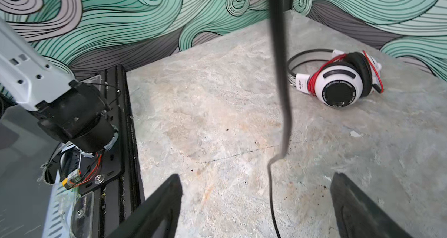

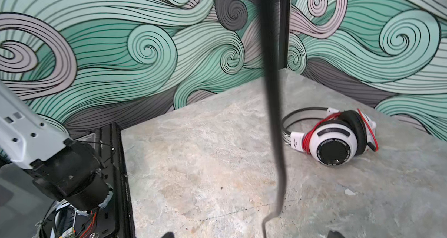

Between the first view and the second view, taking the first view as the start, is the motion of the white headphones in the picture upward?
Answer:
no
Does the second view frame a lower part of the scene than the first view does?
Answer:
no
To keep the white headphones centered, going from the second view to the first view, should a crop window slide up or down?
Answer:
up
